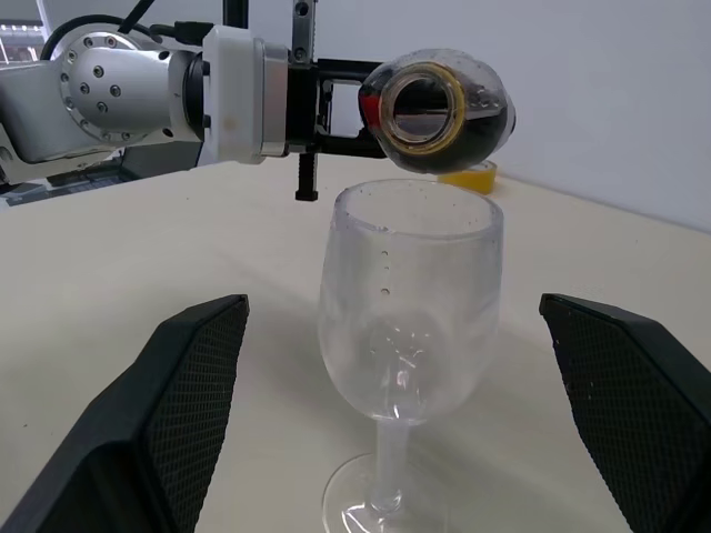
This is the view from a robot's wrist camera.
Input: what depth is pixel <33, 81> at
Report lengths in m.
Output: 0.240 m.
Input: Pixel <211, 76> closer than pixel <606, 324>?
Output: No.
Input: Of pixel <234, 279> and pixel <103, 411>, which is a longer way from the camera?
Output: Pixel <234, 279>.
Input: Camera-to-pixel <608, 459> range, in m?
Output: 0.077 m.
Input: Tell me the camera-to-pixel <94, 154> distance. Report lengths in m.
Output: 0.268 m.
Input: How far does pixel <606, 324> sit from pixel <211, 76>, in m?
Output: 0.204 m.
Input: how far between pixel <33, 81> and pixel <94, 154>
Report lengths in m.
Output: 0.047 m.
